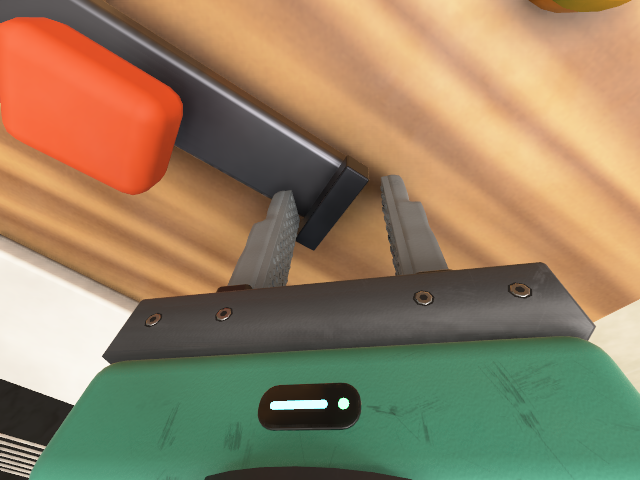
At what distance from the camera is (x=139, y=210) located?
0.658 feet

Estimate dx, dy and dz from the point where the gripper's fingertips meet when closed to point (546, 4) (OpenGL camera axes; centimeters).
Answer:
(7.6, 6.7, 5.0)

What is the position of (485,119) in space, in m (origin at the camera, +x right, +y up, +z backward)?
(0.081, 0.059, -0.146)

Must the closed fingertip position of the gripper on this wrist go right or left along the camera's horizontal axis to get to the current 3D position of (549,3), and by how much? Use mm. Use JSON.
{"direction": "right", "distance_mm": 75}

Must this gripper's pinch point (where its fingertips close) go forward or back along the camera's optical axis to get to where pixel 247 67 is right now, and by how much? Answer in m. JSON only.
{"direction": "back", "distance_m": 0.020}

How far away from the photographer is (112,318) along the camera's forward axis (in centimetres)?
25.0

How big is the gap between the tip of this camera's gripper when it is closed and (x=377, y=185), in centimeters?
2.7

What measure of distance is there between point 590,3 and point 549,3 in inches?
0.49

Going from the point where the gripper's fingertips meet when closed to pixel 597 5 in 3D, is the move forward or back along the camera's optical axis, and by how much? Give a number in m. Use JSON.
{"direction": "back", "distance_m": 0.058}

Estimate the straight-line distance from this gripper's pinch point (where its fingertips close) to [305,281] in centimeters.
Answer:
8.3

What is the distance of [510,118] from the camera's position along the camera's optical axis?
14.5cm

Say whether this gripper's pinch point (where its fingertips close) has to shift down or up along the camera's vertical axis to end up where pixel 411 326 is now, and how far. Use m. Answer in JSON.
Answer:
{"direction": "down", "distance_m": 0.041}

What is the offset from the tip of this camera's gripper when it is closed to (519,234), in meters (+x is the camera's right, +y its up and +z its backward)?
(0.111, -0.019, -0.018)

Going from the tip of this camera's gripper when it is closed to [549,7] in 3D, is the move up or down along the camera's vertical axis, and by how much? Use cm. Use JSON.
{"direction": "up", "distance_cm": 6.6}

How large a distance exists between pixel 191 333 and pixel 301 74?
12.5cm

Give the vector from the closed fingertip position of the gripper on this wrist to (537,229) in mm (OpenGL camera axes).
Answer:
(120, -16, -15)

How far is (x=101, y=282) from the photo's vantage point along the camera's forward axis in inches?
9.79

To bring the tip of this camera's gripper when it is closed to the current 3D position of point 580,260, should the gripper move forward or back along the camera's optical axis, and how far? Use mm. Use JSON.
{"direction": "forward", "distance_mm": 25}

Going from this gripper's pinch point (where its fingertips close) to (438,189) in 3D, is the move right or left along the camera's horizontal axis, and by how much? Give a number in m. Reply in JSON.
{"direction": "right", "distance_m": 0.057}
